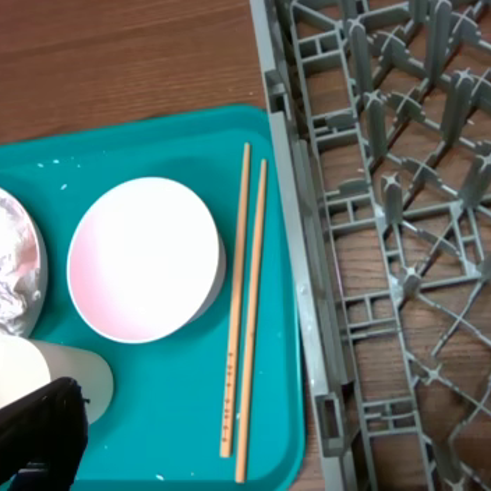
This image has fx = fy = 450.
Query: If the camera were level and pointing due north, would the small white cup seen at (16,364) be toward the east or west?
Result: West.
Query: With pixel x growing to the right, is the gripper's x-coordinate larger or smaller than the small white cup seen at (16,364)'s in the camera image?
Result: Larger.
